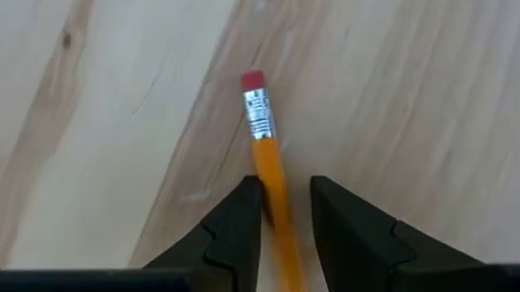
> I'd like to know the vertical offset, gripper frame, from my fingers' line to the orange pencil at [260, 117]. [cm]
Just 2.8 cm up.
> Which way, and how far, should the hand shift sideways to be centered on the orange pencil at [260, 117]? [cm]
0.7 cm left, roughly.
